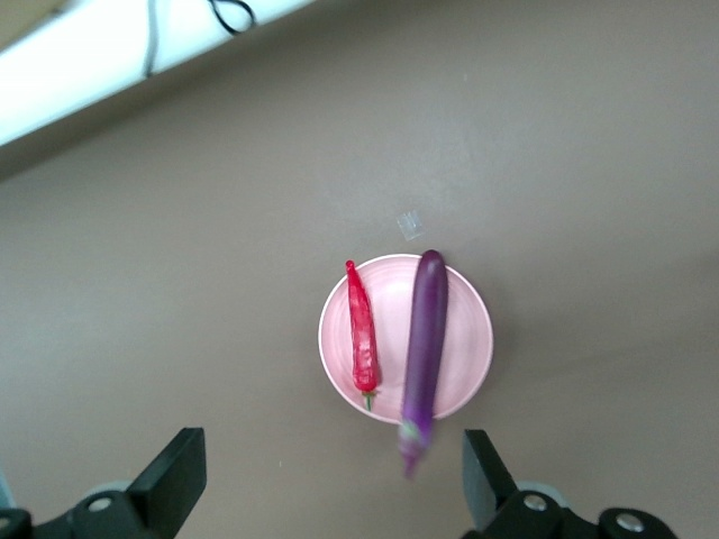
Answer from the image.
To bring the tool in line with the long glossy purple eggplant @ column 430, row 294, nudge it right.
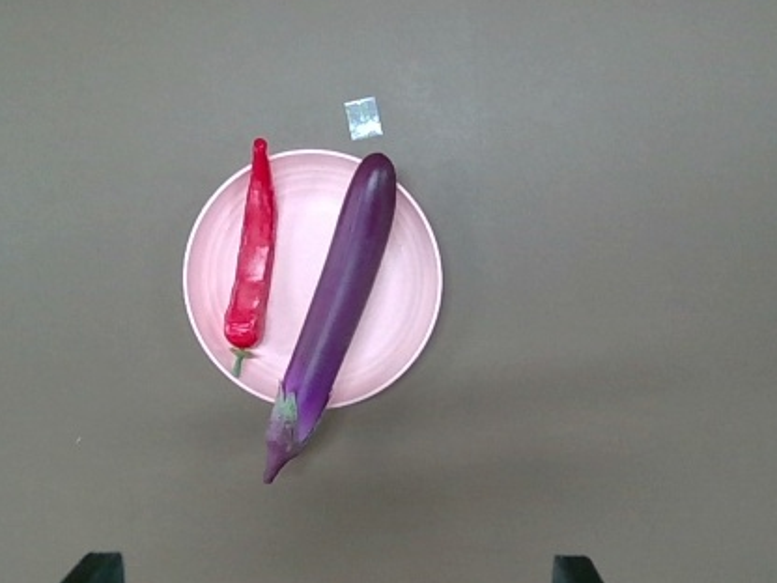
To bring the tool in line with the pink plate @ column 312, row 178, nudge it left.
